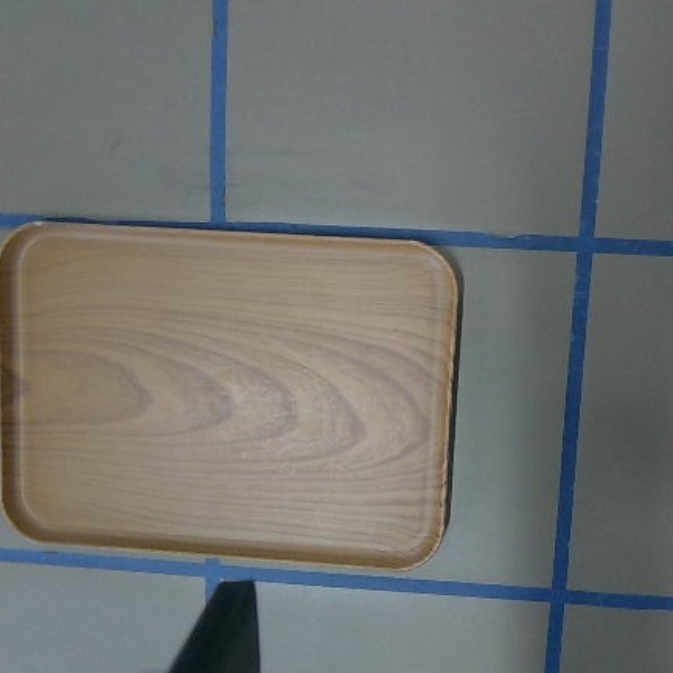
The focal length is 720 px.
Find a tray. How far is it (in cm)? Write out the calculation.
Location: (230, 394)
Endpoints: (0, 383), (450, 407)
Size in pixels = √((450 - 0)² + (407 - 383)²) = 451 px
True size ≈ 31.3 cm
Depth = focal length × true size / size in pixels = 720 × 31.3 / 451 = 50.0 cm
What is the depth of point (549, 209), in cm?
46.8
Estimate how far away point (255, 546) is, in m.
0.507
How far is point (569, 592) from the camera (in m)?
0.498
